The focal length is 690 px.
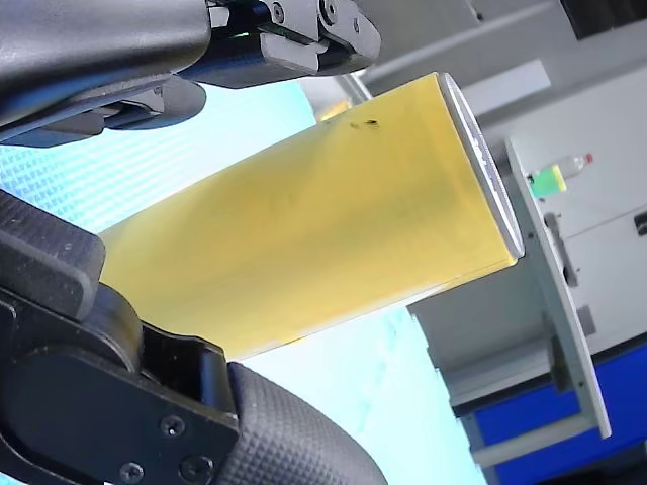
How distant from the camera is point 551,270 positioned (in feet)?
4.984

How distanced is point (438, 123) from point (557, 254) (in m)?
1.642

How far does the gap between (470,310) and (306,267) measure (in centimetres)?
223.9

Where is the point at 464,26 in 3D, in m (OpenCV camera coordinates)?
(0.702, -0.924, 2.273)

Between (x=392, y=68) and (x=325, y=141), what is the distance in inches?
95.02

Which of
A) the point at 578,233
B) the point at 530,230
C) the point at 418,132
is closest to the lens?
the point at 418,132

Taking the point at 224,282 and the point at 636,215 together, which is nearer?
the point at 224,282

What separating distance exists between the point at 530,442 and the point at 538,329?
695mm

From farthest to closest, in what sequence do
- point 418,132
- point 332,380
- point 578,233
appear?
point 578,233, point 332,380, point 418,132

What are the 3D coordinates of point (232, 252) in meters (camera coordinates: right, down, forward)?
(-0.011, -0.006, 0.176)

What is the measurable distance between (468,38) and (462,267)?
7.881 feet

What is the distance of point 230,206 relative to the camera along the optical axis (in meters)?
0.178

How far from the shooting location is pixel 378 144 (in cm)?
16.2

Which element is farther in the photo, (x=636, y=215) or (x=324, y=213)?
(x=636, y=215)

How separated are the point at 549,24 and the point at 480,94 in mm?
414

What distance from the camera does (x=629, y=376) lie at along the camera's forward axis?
2.197m

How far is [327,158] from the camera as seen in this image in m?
0.168

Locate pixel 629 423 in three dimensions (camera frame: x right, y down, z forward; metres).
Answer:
(1.382, 0.570, 2.240)

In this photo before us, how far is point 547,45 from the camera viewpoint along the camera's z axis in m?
2.218

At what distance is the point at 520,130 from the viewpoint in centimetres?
212.8

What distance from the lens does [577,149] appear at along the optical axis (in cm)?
207.6

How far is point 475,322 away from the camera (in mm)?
2308

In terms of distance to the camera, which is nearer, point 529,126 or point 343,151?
point 343,151
